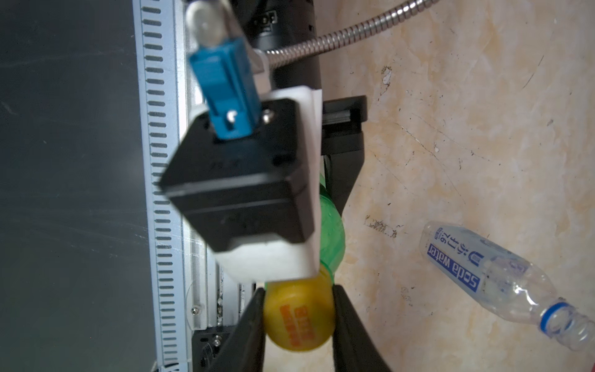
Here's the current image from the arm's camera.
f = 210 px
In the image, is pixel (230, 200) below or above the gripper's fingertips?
above

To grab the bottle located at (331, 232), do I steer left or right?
right

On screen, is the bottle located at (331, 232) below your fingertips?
no

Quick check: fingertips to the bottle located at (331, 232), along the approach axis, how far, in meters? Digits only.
0.040

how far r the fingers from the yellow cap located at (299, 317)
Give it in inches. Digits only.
0.7

